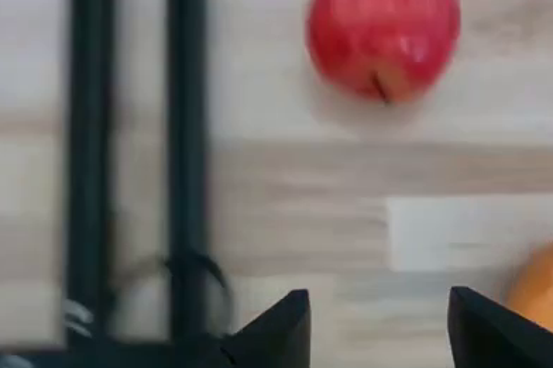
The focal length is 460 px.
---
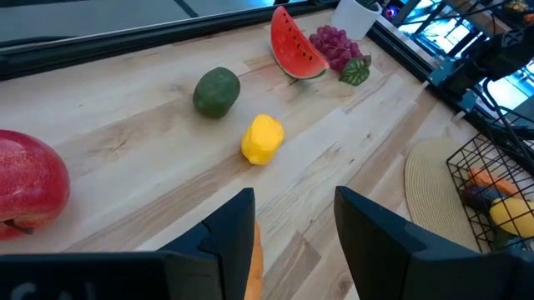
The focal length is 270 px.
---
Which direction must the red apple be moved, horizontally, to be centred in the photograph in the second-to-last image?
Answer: left
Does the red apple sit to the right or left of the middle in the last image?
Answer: left
